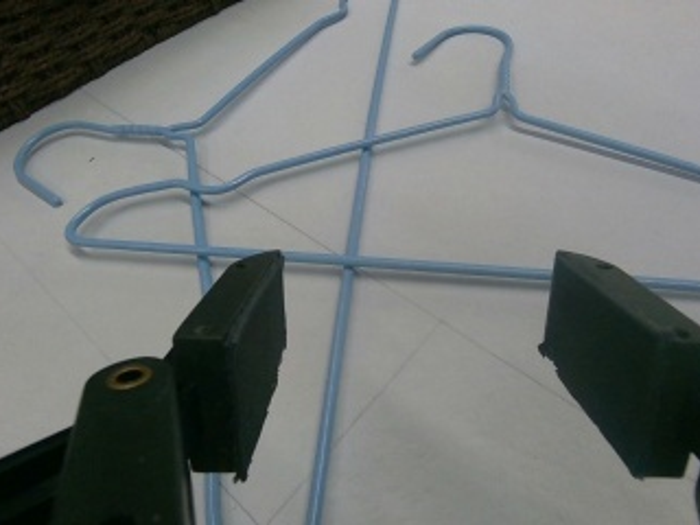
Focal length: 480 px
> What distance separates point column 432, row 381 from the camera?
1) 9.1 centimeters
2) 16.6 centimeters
2) 16.6 centimeters
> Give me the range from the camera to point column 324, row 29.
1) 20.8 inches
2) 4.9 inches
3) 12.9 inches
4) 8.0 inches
3) 12.9 inches
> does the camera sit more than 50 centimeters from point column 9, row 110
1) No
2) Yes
1) No
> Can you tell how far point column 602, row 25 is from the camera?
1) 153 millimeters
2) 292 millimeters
2) 292 millimeters
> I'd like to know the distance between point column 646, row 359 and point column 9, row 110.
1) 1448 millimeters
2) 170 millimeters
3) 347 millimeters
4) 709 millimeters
3) 347 millimeters
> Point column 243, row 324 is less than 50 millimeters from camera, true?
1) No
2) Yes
1) No
